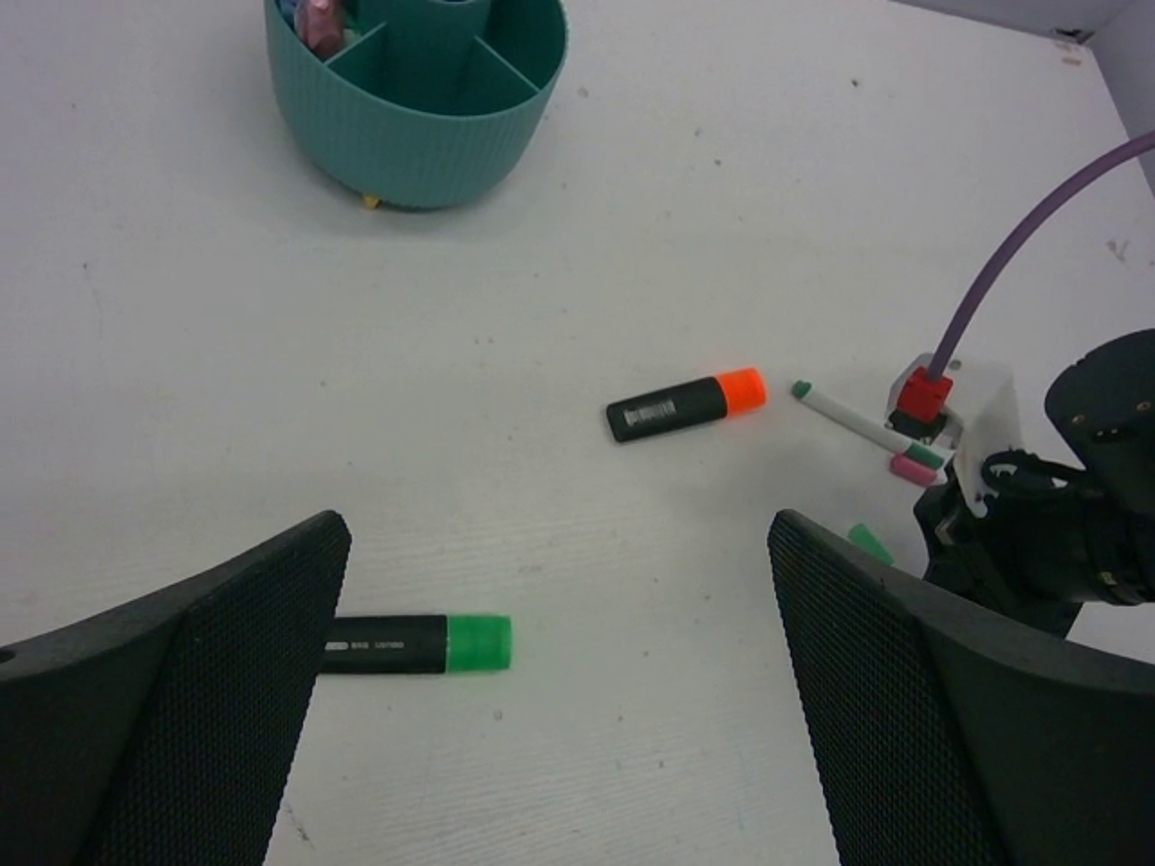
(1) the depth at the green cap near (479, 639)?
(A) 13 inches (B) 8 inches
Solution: (A)
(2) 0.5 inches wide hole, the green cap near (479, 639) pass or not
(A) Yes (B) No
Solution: (B)
